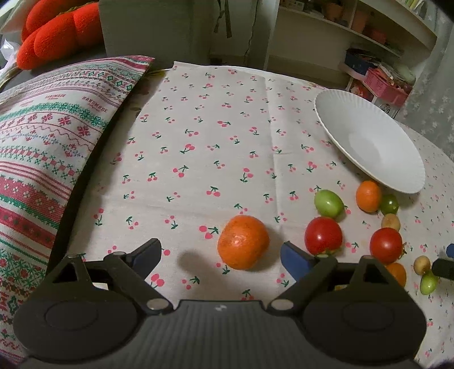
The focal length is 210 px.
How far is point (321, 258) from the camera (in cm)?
9.4
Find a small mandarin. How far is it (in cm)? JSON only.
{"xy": [369, 197], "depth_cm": 19.4}
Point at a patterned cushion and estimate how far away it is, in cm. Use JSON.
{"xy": [42, 147], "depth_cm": 15.2}
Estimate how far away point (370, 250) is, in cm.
17.7
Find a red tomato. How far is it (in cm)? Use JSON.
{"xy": [323, 235], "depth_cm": 16.2}
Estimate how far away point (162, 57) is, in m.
0.337
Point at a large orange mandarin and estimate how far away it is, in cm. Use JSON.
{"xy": [242, 241], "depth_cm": 14.8}
